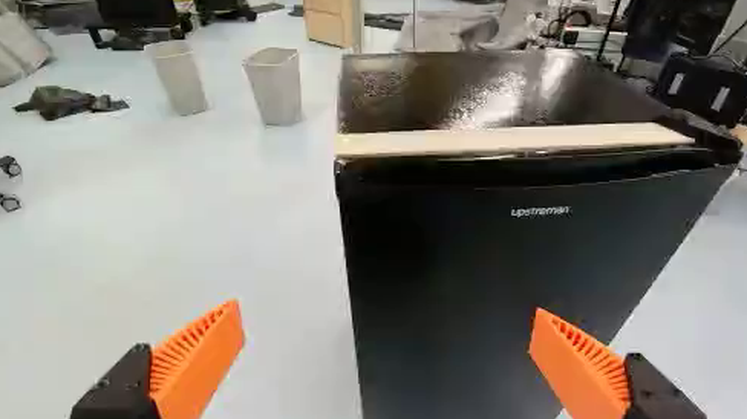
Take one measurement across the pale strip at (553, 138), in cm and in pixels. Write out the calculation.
Physical size ≈ 42.2 cm
Endpoints: (335, 147), (682, 134)
Apparent size = √((682 − 335)² + (147 − 134)²) = 347 px
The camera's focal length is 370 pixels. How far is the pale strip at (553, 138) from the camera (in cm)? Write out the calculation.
Depth = focal length × physical size ÷ apparent size = 370 × 42.2 ÷ 347 = 45.0 cm
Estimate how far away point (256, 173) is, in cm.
180.2
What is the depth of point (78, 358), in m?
1.045
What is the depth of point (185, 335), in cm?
14.7
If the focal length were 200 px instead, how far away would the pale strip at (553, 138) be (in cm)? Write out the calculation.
Depth = focal length × physical size ÷ apparent size = 200 × 42.2 ÷ 347 = 24.3 cm
